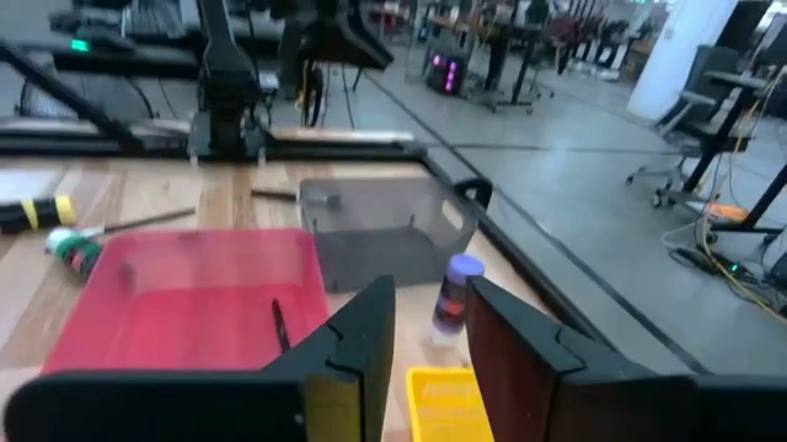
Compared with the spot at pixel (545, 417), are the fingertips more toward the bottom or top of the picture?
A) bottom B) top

B

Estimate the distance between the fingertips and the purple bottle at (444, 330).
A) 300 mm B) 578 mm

A

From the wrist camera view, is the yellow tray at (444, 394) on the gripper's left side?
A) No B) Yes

A

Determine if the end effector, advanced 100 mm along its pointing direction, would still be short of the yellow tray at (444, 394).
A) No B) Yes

B

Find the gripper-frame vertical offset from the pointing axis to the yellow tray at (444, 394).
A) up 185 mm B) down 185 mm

B

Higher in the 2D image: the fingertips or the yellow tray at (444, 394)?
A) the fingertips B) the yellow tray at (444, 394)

A

